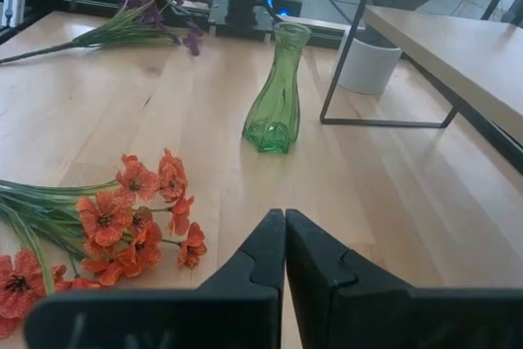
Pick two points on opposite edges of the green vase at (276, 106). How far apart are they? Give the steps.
True size ≈ 13.3 cm
Opposite edges: (264, 151), (300, 25)
Size in pixels = √((300 − 264)² + (151 − 25)²) = 131 px
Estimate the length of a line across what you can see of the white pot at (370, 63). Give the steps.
True size ≈ 7.1 cm
Opposite edges: (361, 93), (376, 47)
Size in pixels = √((376 − 361)² + (93 − 47)²) = 48 px
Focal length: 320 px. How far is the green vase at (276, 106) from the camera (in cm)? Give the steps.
Distance from the camera = focal length × true size ÷ size in pixels = 320 × 13.3 ÷ 131 = 32.5 cm
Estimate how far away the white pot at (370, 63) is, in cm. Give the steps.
Distance from the camera = focal length × true size ÷ size in pixels = 320 × 7.1 ÷ 48 = 47.3 cm
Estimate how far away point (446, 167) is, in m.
0.389
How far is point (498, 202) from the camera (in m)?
0.352
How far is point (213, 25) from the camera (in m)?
0.594
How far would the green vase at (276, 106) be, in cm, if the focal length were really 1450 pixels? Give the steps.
Distance from the camera = focal length × true size ÷ size in pixels = 1450 × 13.3 ÷ 131 = 147.2 cm
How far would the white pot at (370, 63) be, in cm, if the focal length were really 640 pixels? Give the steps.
Distance from the camera = focal length × true size ÷ size in pixels = 640 × 7.1 ÷ 48 = 94.7 cm
